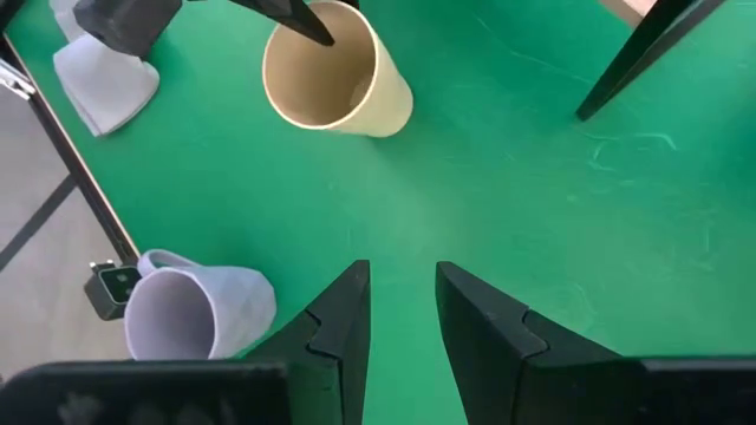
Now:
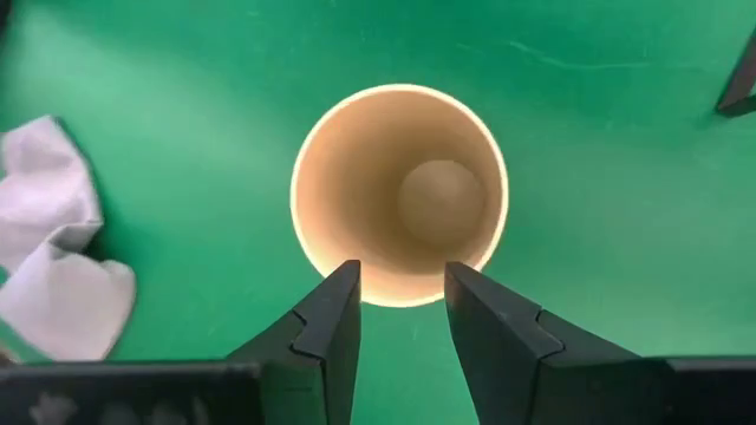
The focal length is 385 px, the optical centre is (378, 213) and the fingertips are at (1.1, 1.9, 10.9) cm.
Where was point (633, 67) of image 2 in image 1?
[546, 66]
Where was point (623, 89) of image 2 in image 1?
[532, 77]
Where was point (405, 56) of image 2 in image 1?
out of view
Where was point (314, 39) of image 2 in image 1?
out of view
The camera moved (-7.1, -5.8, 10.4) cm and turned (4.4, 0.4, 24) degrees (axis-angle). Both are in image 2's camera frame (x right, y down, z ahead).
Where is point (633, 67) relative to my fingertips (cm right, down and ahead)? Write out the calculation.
In image 1: (546, 66)
Lens distortion: small
Without the rotation = (546, 66) rotated by (-4.4, -0.4, -24) degrees = (472, 46)
Disparity in x = 472 − 633 = -161 px
Pixels from centre = 472 − 378 = 94 px
Depth = (focal length × move right − pixels from centre × move ahead) / disparity = (385 × (-7.1) − 94 × 10.4) / (-161) = (-2733.5 − 977.6) / (-161) = -3711.1 / (-161) = 23.1 cm
Right of the camera ≈ 15.6 cm
Down from the camera ≈ -8.8 cm
From the fingertips = (right, down, depth) − fingertips = (15.6, -8.8, 23.1) − (1.1, 1.9, 10.9) = (14.5, -10.7, 12.2) cm
Between the fingers? no
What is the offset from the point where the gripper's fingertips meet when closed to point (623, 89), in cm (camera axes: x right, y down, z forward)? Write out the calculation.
In image 1: (532, 77)
Lens distortion: small
Without the rotation = (532, 77) rotated by (-4.4, -0.4, -24) degrees = (464, 61)
Disparity in x = 464 − 623 = -159 px
Pixels from centre = 464 − 378 = 86 px
Depth = (focal length × move right − pixels from centre × move ahead) / disparity = (385 × (-7.1) − 86 × 10.4) / (-159) = (-2733.5 − 894.4) / (-159) = -3627.9 / (-159) = 22.8 cm
Right of the camera ≈ 14.7 cm
Down from the camera ≈ -7.5 cm
From the fingertips = (right, down, depth) − fingertips = (14.7, -7.5, 22.8) − (1.1, 1.9, 10.9) = (13.6, -9.4, 11.9) cm
Between the fingers? no
